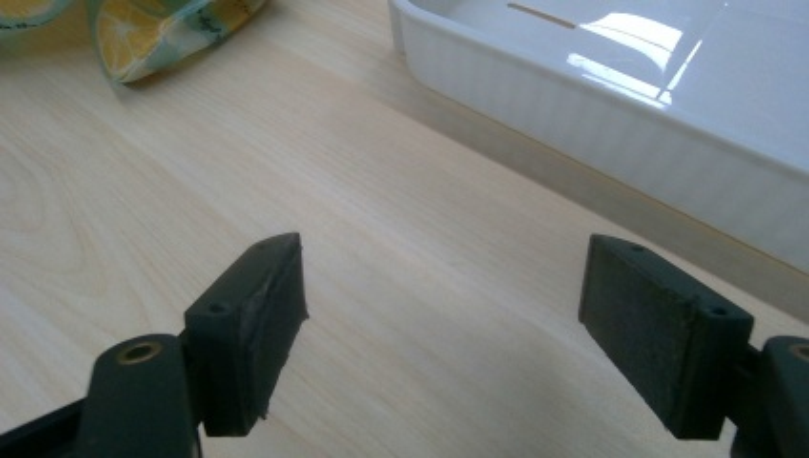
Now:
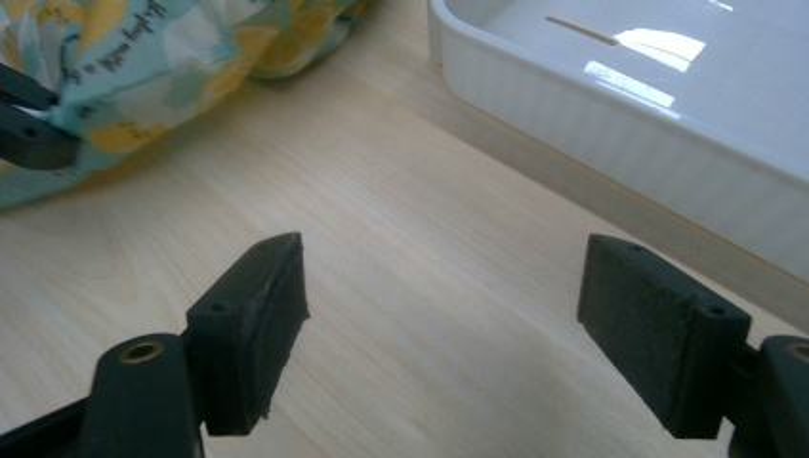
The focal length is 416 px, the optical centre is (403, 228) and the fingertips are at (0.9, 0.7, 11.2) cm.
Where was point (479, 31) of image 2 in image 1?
[445, 20]
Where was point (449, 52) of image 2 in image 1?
[411, 40]
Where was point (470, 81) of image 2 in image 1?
[435, 68]
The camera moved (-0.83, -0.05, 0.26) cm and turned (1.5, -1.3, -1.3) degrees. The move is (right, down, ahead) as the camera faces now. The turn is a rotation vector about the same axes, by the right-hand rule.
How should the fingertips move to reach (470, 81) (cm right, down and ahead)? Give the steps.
Same point in image 1: (435, 68)
Lens distortion: small
Without the rotation = (435, 68) rotated by (-1.5, 1.3, 1.3) degrees = (448, 81)
Disparity in x = 448 - 470 = -22 px
Pixels from centre = 448 - 403 = 45 px
Depth = (focal length * move right - pixels from centre * move ahead) / disparity = (416 * (-0.83) - 45 * 0.26) / (-22) = (-345.28 - 11.7) / (-22) = -356.98 / (-22) = 16.2 cm
Right of the camera = (x - centre x) * depth / focal length = (470 - 403) * 16.2 / 416 = 2.6 cm
Down from the camera = (y - centre y) * depth / focal length = (81 - 228) * 16.2 / 416 = -5.7 cm
Offset = (right, down, depth) - fingertips = (2.6, -5.7, 16.2) - (0.9, 0.7, 11.2) = (1.7, -6.4, 5.0) cm
Between the fingers? no
